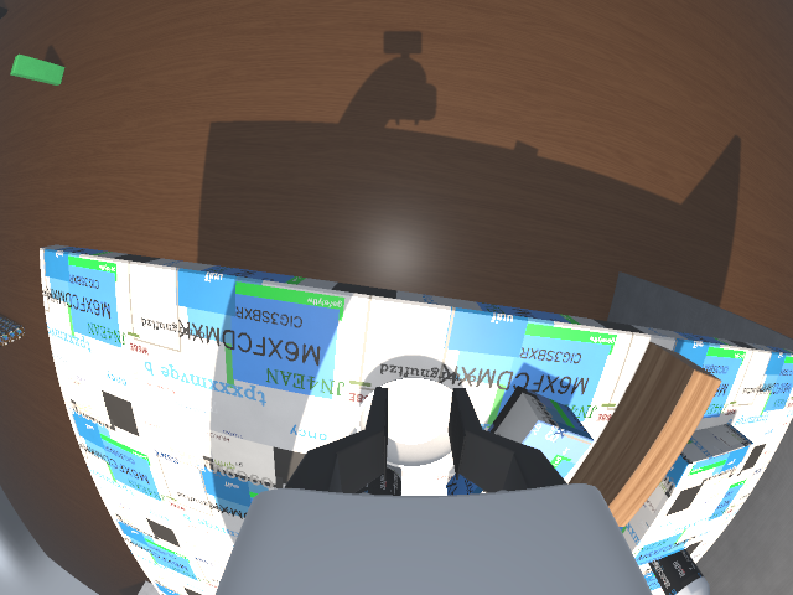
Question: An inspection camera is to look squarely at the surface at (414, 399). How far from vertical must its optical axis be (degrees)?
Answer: Approximately 0 deg.

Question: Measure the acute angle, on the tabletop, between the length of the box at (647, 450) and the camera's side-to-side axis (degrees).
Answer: Approximately 72 deg.

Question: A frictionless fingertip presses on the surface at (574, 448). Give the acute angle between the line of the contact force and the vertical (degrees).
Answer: Approximately 0 deg.

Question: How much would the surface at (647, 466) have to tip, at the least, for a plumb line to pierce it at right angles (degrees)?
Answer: Approximately 1 deg.

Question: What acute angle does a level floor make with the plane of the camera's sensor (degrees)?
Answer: Approximately 14 deg.

